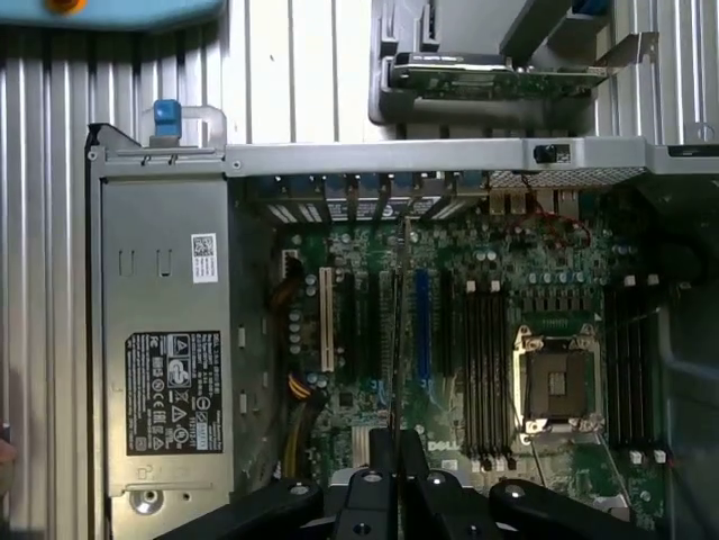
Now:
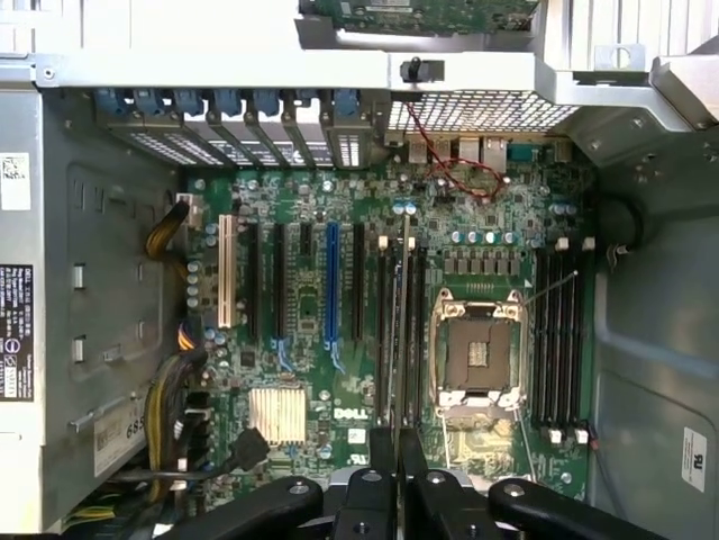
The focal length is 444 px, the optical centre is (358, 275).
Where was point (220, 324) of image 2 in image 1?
[324, 368]
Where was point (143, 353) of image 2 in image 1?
[265, 400]
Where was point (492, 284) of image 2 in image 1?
[566, 319]
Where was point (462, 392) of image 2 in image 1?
[544, 419]
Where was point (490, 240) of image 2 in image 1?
[563, 280]
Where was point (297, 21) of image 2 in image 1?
[383, 93]
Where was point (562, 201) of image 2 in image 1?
[623, 242]
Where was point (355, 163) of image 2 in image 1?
[443, 217]
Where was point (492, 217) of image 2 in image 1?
[562, 259]
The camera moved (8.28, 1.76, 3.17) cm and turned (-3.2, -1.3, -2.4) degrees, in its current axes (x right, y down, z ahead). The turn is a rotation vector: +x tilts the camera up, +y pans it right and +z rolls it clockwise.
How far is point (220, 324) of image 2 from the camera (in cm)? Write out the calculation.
Same point in image 1: (324, 368)
Lens distortion: small
Without the rotation = (324, 368) rotated by (3.2, 1.3, 2.4) degrees = (331, 341)
Shift in x = 331 - 220 = 111 px
Pixels from centre = 331 - 358 = -27 px
Depth = (focal length * move right - pixels from centre * move ahead) / shift = (444 * 8.28 - (-27) * 3.17) / 111 = (3676.32 - (-85.59)) / 111 = 3761.91 / 111 = 33.9 cm
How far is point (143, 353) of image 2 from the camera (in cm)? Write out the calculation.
Same point in image 1: (265, 400)
Lens distortion: small
Without the rotation = (265, 400) rotated by (3.2, 1.3, 2.4) degrees = (272, 369)
Shift in x = 272 - 143 = 129 px
Pixels from centre = 272 - 358 = -86 px
Depth = (focal length * move right - pixels from centre * move ahead) / shift = (444 * 8.28 - (-86) * 3.17) / 129 = (3676.32 - (-272.62)) / 129 = 3948.94 / 129 = 30.6 cm
